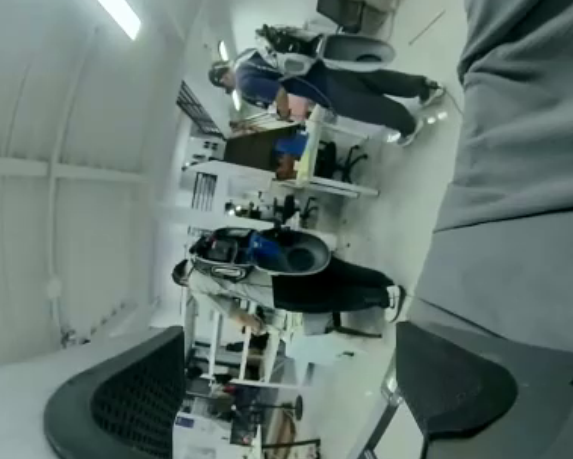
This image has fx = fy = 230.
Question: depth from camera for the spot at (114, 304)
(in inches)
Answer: Close to 105.0 inches.

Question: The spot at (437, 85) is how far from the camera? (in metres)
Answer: The camera is 1.283 metres from the spot at (437, 85).

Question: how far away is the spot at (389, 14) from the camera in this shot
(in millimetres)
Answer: Roughly 2150 millimetres.

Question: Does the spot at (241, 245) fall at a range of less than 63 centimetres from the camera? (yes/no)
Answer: No.

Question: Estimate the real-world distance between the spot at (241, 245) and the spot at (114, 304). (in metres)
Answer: Best guess: 2.622 metres.

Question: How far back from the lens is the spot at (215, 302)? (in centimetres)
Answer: Its depth is about 141.0 centimetres.

